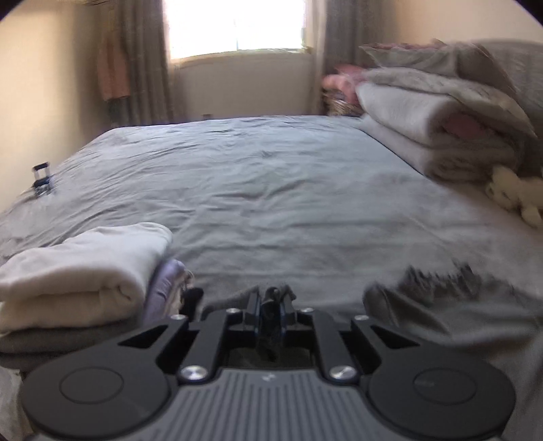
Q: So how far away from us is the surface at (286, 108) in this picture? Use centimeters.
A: approximately 206.2 centimeters
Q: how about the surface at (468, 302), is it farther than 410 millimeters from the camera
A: no
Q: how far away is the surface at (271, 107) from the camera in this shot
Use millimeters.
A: approximately 2059 millimeters
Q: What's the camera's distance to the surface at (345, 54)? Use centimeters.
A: approximately 166.4 centimeters
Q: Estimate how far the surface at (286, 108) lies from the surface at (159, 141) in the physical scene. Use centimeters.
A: approximately 149.3 centimeters
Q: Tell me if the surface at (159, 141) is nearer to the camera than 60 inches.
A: yes
